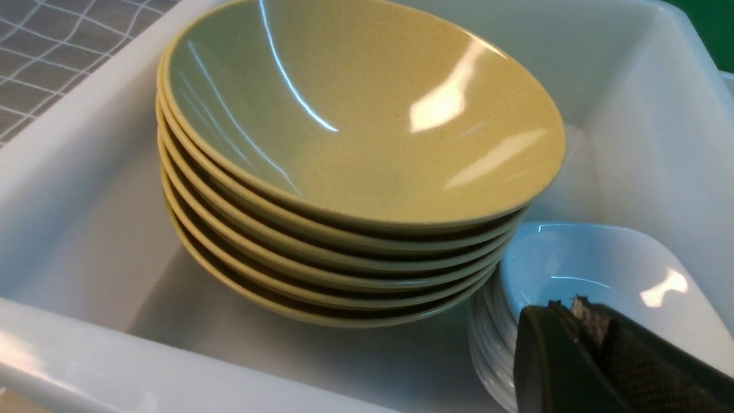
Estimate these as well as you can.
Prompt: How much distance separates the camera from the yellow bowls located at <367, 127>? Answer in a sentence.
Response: Along the camera's viewing axis, the yellow bowls located at <367, 127> are 37.9 centimeters out.

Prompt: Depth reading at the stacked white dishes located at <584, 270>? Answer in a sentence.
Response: Judging by eye, the stacked white dishes located at <584, 270> are 34.1 centimeters from the camera.

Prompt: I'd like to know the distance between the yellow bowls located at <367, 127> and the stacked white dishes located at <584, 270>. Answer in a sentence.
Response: The straight-line distance between the yellow bowls located at <367, 127> and the stacked white dishes located at <584, 270> is 17.9 centimeters.

